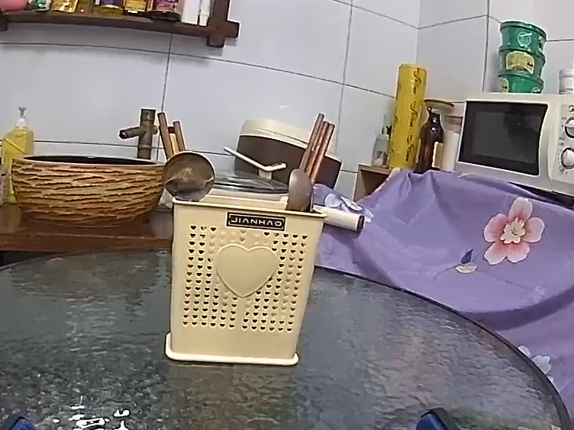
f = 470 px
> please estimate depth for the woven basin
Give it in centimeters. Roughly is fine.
94 centimeters, roughly.
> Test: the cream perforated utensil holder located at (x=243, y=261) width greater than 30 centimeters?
no
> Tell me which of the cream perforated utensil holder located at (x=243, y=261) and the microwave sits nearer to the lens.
The nearer one is the cream perforated utensil holder.
